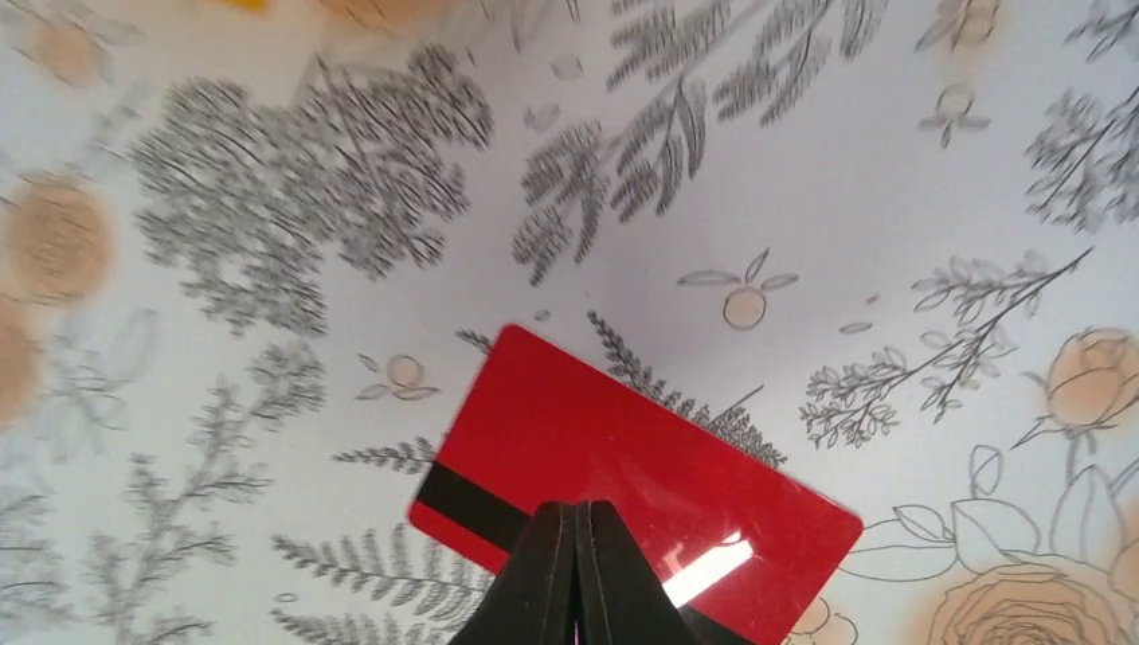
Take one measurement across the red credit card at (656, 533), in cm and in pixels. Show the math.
True size: about 8.5 cm
Edges: (455, 421), (801, 614)
Apparent size = sqrt((801 - 455)^2 + (614 - 421)^2) = 396 px
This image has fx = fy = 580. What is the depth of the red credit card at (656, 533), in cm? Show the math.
Distance from the camera = focal length * true size / apparent size = 580 * 8.5 / 396 = 12.4 cm
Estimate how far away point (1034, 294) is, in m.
0.106
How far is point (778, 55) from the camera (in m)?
0.106
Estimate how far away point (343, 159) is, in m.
0.121
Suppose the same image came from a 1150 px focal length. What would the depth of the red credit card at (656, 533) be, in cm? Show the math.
Distance from the camera = focal length * true size / apparent size = 1150 * 8.5 / 396 = 24.7 cm
